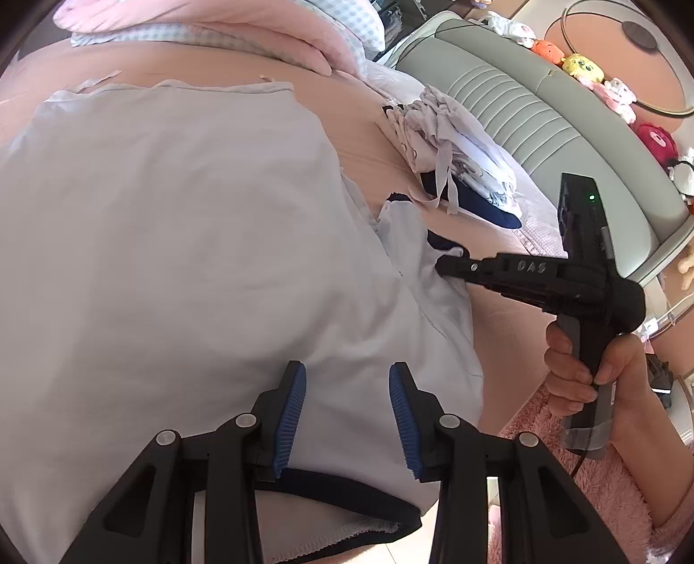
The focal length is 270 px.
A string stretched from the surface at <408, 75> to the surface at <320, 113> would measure 995 millimetres.
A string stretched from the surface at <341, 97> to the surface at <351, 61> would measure 199 millimetres.
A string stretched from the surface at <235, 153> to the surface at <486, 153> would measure 308 millimetres.
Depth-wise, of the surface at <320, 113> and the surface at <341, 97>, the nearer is the surface at <320, 113>.
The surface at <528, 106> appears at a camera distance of 666 millimetres.
